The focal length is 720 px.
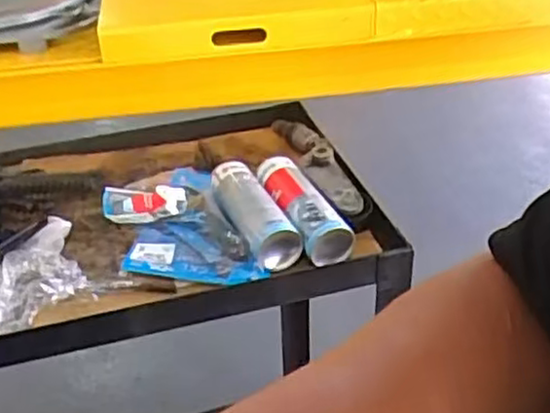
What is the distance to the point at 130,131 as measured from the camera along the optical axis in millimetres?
1232

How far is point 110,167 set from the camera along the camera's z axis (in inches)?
45.74

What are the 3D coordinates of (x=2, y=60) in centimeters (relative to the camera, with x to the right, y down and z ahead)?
(-42.4, -22.6, 111.2)

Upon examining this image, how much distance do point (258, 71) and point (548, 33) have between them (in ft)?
1.609

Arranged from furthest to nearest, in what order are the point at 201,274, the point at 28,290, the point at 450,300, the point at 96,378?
the point at 96,378 > the point at 201,274 > the point at 28,290 > the point at 450,300

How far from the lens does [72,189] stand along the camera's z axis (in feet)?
3.513

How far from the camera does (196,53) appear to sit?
3.765ft

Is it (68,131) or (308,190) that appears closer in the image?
(308,190)

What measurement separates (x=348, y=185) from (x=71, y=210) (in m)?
0.413

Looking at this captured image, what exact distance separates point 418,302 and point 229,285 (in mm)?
561

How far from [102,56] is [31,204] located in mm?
271

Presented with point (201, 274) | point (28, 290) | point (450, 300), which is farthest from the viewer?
point (201, 274)

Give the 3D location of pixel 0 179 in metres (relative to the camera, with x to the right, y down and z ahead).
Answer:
(-0.410, -0.040, 1.066)

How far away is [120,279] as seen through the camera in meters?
0.928

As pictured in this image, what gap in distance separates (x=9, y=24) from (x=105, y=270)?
43.7 centimetres

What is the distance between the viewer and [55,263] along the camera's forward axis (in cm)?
85.6

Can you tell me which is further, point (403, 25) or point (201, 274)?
point (403, 25)

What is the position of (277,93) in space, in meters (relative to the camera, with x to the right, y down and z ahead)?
(0.005, -0.200, 1.272)

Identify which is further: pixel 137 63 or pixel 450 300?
pixel 137 63

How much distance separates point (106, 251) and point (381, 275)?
0.379m

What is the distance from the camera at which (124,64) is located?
115.8 centimetres

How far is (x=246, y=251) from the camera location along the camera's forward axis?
932mm

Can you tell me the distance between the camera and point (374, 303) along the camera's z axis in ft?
3.193
